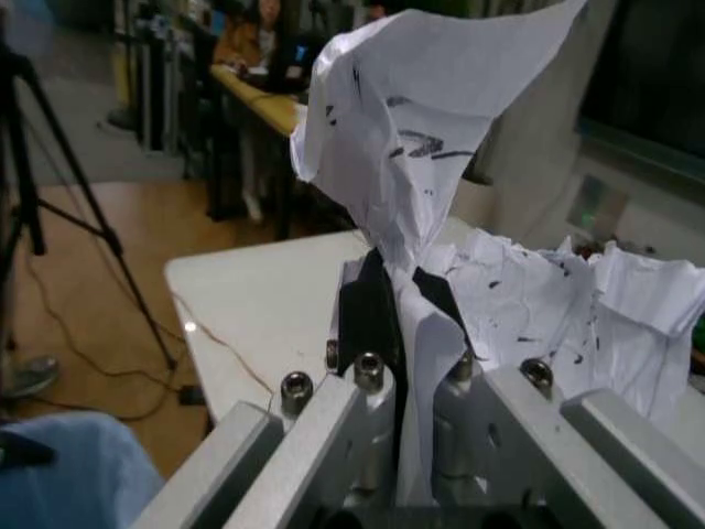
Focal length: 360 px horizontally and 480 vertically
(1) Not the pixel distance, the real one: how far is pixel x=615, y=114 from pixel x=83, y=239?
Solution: Around 3.02 meters.
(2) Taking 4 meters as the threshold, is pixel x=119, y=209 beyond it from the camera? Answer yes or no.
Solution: No.
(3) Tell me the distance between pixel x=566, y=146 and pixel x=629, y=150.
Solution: Around 0.40 meters.
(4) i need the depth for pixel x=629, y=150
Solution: Around 1.91 meters.
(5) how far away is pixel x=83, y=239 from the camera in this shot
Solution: Around 2.02 meters.
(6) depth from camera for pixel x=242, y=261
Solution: Around 0.68 meters.
